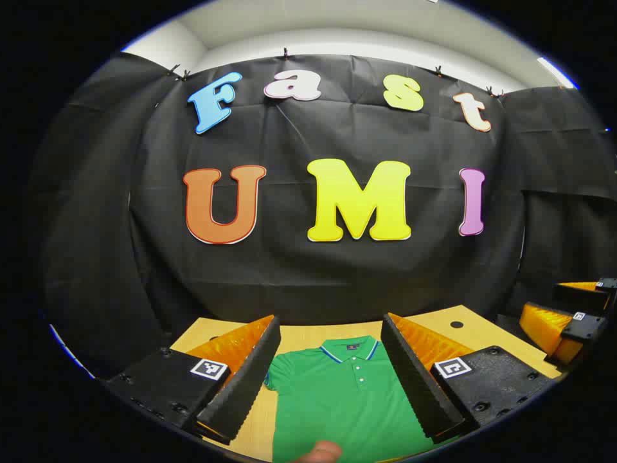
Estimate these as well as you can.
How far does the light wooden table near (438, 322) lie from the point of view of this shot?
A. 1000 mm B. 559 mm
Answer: B. 559 mm
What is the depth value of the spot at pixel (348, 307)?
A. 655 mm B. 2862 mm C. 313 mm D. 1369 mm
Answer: A. 655 mm
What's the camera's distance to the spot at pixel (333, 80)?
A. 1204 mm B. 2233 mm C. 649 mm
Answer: C. 649 mm
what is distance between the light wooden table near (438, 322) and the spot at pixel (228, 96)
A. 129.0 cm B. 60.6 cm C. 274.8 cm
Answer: A. 129.0 cm
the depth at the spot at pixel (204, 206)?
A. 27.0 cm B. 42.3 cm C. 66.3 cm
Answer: C. 66.3 cm
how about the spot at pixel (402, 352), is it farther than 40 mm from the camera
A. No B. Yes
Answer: B. Yes
